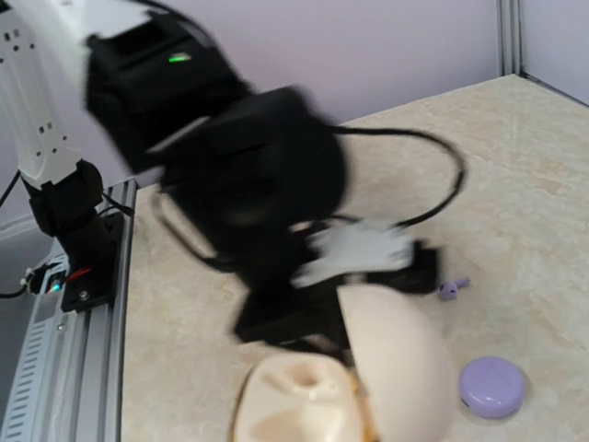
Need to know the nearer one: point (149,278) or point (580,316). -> point (580,316)
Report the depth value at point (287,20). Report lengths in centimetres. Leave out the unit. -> 71.6
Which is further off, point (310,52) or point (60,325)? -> point (310,52)
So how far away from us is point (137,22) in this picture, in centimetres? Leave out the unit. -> 26.5
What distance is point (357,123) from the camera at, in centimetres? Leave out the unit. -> 76.7
